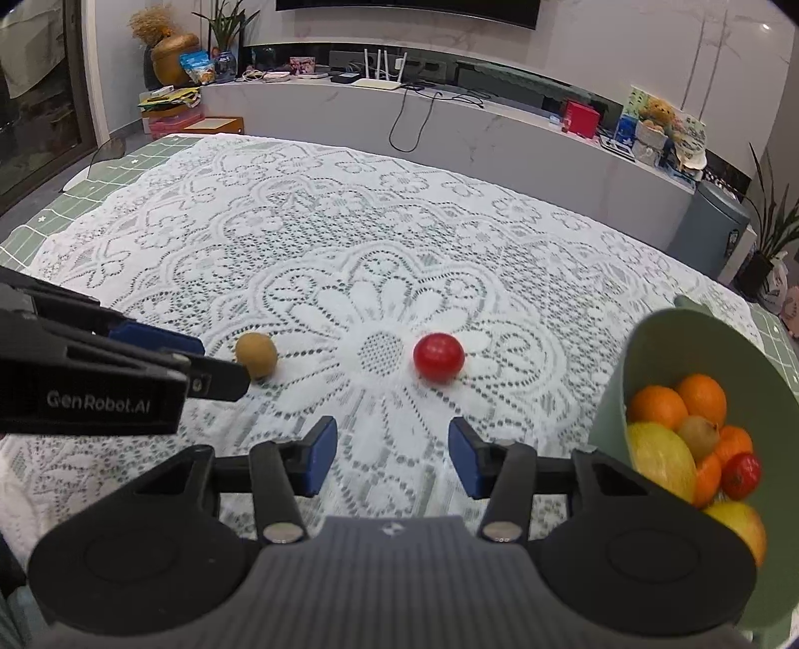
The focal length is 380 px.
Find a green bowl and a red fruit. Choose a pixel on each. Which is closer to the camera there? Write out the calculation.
Green bowl: at (672, 343), depth ≈ 18.7 cm
Red fruit: at (439, 357), depth ≈ 21.7 cm
Compare the depths: 18.7 < 21.7
Answer: green bowl
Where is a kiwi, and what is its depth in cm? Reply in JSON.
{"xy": [700, 436], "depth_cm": 14.7}
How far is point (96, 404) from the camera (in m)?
0.072
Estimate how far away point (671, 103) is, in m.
1.022
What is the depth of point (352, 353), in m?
0.239
